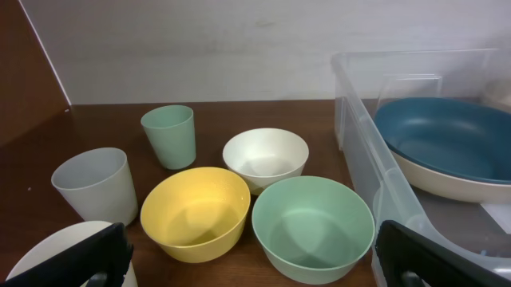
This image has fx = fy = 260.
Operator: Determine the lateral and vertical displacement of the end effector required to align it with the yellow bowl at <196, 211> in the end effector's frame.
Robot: 7.3 cm to the left, 13.8 cm down.
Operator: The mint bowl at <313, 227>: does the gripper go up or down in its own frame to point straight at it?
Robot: Down.
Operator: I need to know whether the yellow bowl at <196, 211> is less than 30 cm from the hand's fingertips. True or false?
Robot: True.
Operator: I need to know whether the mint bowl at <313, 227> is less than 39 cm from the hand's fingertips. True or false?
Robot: True.
